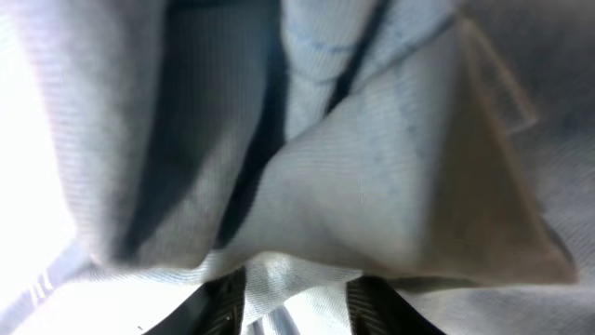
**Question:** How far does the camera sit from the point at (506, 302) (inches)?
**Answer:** 3.0 inches

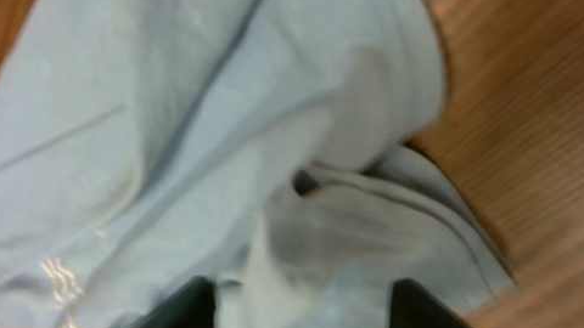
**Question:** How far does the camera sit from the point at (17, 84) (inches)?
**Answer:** 8.0 inches

